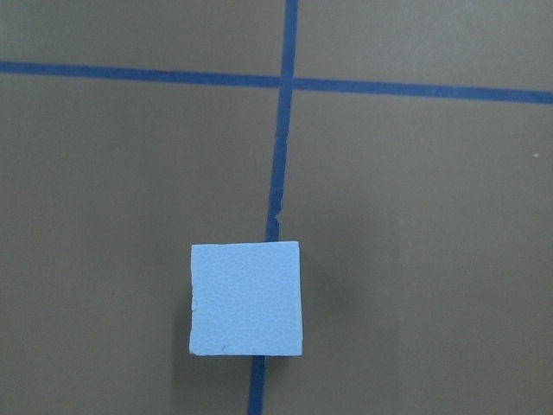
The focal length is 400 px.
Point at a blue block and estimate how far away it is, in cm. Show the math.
Position in the image: (246, 298)
Opposite edges: (245, 244), (245, 354)
Size in pixels = 354 - 244 = 110 px
Physical size ≈ 6.2 cm
Depth = focal length * physical size / size in pixels = 400 * 6.2 / 110 = 22.5 cm
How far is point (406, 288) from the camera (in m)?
0.27
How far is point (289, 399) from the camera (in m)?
0.27
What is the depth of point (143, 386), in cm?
27.3
